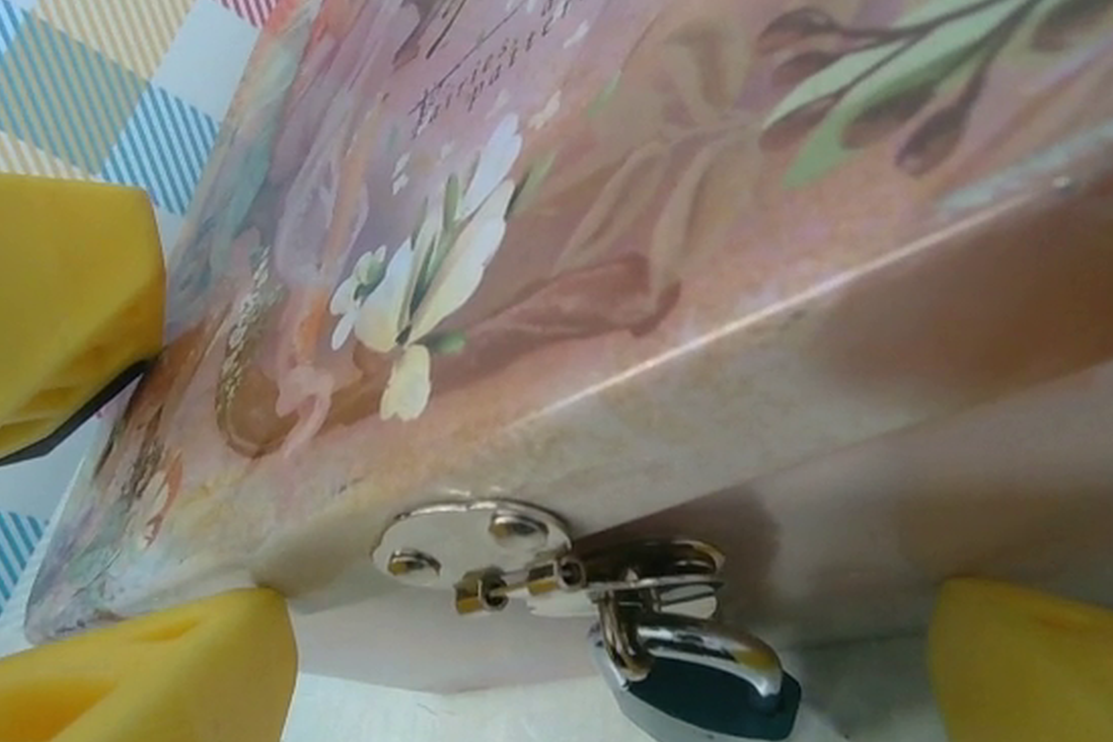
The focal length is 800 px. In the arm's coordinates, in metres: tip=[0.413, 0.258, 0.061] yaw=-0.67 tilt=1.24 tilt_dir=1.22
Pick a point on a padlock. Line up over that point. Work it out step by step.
Padlock: pixel (702, 696)
Spot straight below the gripper: (607, 623)
Gap right in the image ≈ 0.004 m
Gap up in the image ≈ -0.007 m
Image right, in the arm's axes = (cos(yaw), sin(yaw)) = (cos(-0.67), sin(-0.67)) = (0.784, -0.621)
Image up, in the arm's axes = (-sin(yaw), cos(yaw)) = (0.621, 0.784)
Move = gap right × image right + gap up × image up = 0.004 × (0.784, -0.621) + (-0.007) × (0.621, 0.784) = (-0.001, -0.008) m
Target = tip + move = (0.413, 0.258) + (-0.001, -0.008) = (0.412, 0.250) m
Distance to move = √((-0.001)² + (-0.008)²) = 0.008 m
Lined up before the move (within 0.02 m)? 0.008 < 0.02, so yes
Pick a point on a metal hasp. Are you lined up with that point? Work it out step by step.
Metal hasp: pixel (475, 548)
Spot straight below the gripper: (607, 623)
Gap right in the image ≈ 0.010 m (as if seen from straight overhead; perspective puts the point's pixel left of the landing spot)
Gap up in the image ≈ -0.002 m
Image right, in the arm's axes = (cos(yaw), sin(yaw)) = (cos(-0.67), sin(-0.67)) = (0.784, -0.621)
Image up, in the arm's axes = (-sin(yaw), cos(yaw)) = (0.621, 0.784)
Move = gap right × image right + gap up × image up = 0.010 × (0.784, -0.621) + (-0.002) × (0.621, 0.784) = (0.007, -0.008) m
Target = tip + move = (0.413, 0.258) + (0.007, -0.008) = (0.420, 0.250) m
Distance to move = √(0.007² + (-0.008)²) = 0.011 m
Lined up (within 0.02 m)? 0.011 < 0.02, so yes
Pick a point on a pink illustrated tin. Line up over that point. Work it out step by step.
Pink illustrated tin: pixel (767, 138)
Spot straight below the gripper: (607, 623)
Gap right in the image ≈ 0.050 m
Gap up in the image ≈ 0.011 m
Image right, in the arm's axes = (cos(yaw), sin(yaw)) = (cos(-0.67), sin(-0.67)) = (0.784, -0.621)
Image up, in the arm's axes = (-sin(yaw), cos(yaw)) = (0.621, 0.784)
Move = gap right × image right + gap up × image up = 0.050 × (0.784, -0.621) + 0.011 × (0.621, 0.784) = (0.046, -0.022) m
Target = tip + move = (0.413, 0.258) + (0.046, -0.022) = (0.459, 0.236) m
Distance to move = √(0.046² + (-0.022)²) = 0.051 m
Lined up before the move (within 0.02 m)? 0.051 ≥ 0.02, so no
